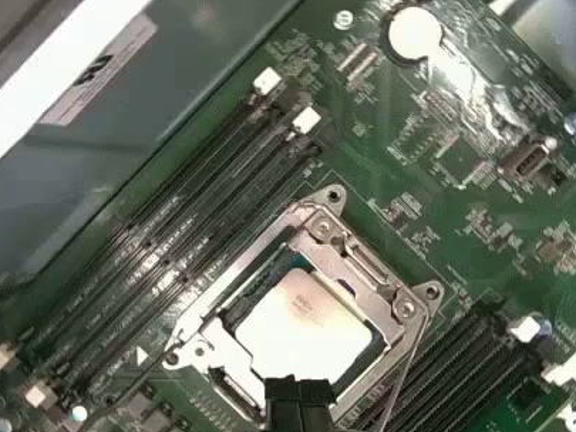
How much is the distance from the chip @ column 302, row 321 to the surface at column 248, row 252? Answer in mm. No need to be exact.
35 mm

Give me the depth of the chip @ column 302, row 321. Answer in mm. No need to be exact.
227 mm

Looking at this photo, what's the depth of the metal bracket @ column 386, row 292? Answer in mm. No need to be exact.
233 mm

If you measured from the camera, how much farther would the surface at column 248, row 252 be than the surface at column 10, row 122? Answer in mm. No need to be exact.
154 mm

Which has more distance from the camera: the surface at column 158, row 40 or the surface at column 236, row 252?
The surface at column 236, row 252

